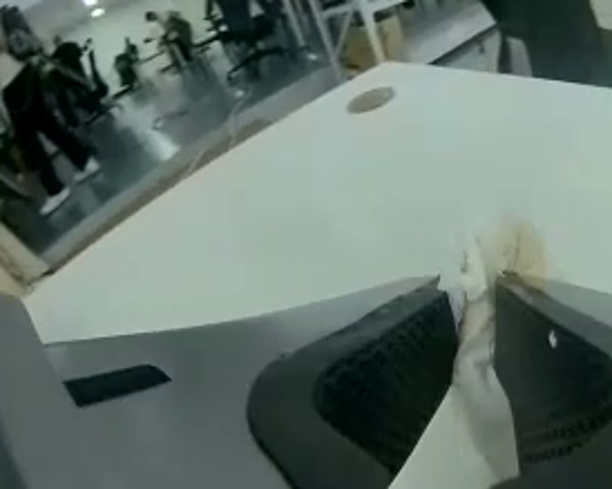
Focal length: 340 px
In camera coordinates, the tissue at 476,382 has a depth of 11 cm.
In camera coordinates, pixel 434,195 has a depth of 20 cm.
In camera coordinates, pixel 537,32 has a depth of 54 cm.
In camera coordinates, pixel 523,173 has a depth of 17 cm.
